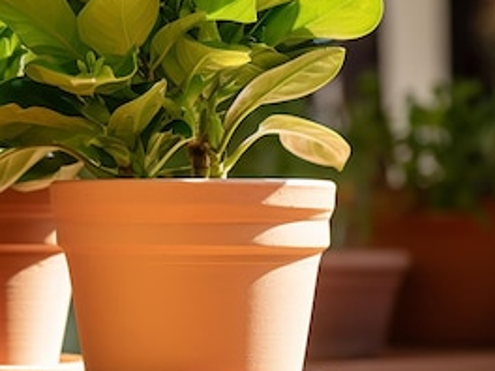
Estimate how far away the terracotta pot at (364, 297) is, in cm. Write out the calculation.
Edges: (359, 248), (359, 357)
Physical size ~ 10.3 cm
Size in the image = 357 - 248 = 109 px
Focal length ~ 2890 px
Depth = focal length * physical size / size in the image = 2890 * 10.3 / 109 = 273.1 cm
